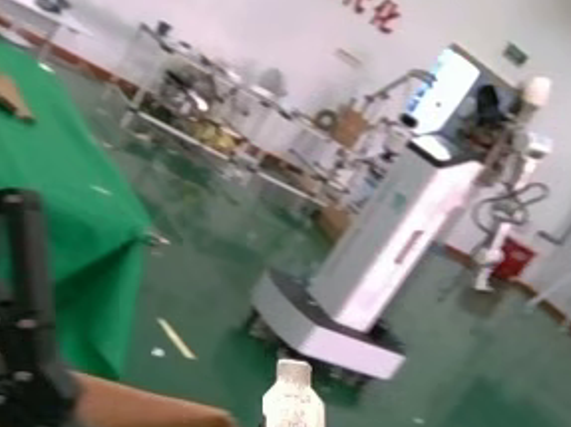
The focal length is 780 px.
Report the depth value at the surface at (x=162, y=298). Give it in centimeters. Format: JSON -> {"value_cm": 335.8}
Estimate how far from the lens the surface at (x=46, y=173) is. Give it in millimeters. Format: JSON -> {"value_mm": 1581}
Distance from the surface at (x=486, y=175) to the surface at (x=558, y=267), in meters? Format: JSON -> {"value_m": 4.958}
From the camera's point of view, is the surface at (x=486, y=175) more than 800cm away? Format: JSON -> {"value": false}
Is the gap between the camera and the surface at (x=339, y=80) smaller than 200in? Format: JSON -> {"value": false}
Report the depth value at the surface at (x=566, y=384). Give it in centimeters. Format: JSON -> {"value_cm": 628.7}
